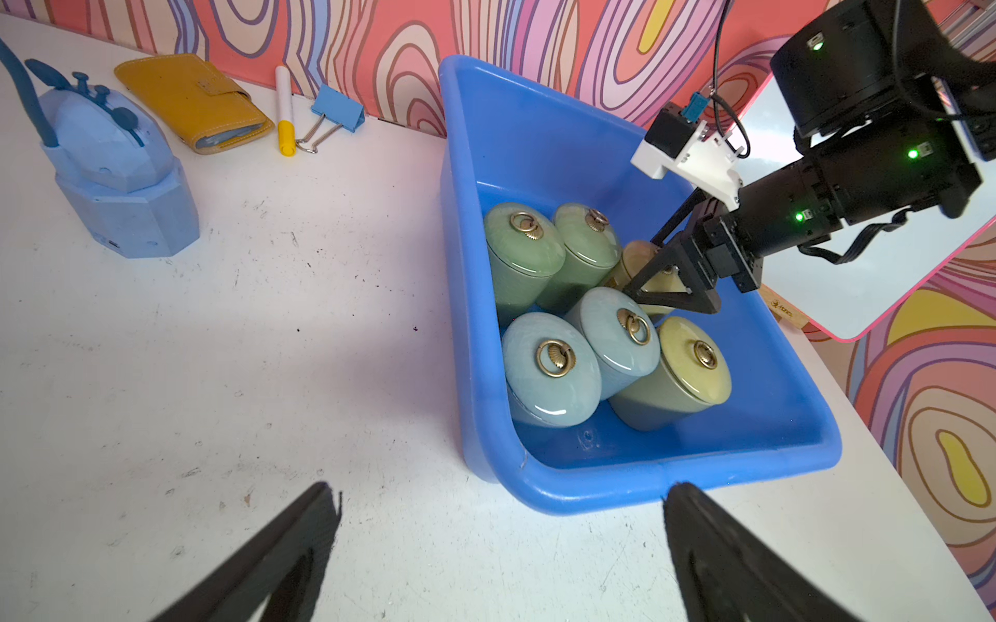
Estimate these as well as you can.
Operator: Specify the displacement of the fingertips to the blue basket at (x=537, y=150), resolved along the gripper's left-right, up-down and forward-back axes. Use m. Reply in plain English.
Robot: I'd say 0.048 m right, 0.054 m up and 0.410 m forward.
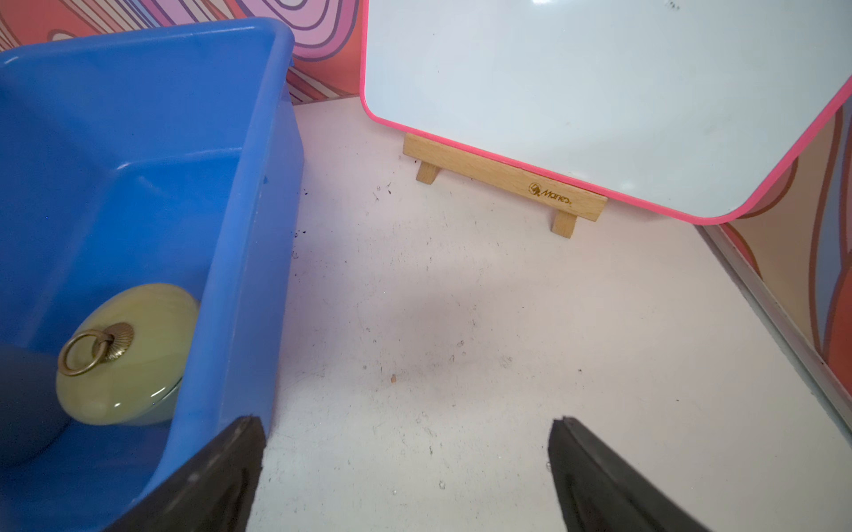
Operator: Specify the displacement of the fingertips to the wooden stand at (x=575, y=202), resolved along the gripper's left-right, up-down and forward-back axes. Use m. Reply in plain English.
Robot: I'd say 0.140 m right, 0.018 m up and 0.193 m forward.
